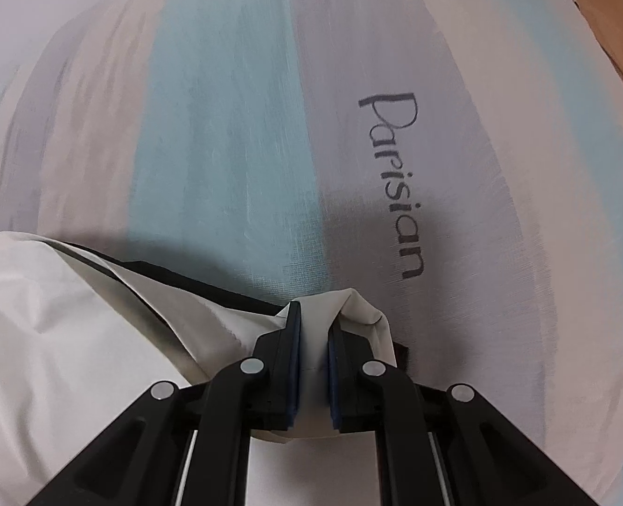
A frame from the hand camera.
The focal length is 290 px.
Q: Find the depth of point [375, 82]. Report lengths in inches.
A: 7.8
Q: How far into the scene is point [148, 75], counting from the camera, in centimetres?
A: 20.6
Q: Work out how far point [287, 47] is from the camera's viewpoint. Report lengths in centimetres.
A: 20.6
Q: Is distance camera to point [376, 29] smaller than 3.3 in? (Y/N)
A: N
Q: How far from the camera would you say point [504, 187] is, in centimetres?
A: 17.6
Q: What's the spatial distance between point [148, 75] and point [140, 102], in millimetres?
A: 36
